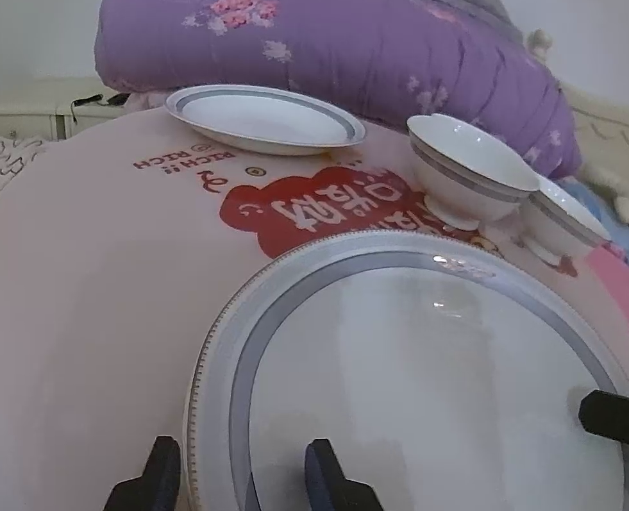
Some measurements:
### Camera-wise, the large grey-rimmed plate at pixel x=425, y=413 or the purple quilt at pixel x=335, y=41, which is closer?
The large grey-rimmed plate.

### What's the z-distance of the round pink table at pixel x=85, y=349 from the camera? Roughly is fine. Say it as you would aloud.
One hundred thirty-seven millimetres.

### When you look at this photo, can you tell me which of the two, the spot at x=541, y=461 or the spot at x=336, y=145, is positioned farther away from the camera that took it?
The spot at x=336, y=145.

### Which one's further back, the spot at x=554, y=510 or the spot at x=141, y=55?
The spot at x=141, y=55.

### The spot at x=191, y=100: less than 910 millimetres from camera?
Yep.

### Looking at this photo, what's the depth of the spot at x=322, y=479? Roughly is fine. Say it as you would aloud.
Eighty-six millimetres.

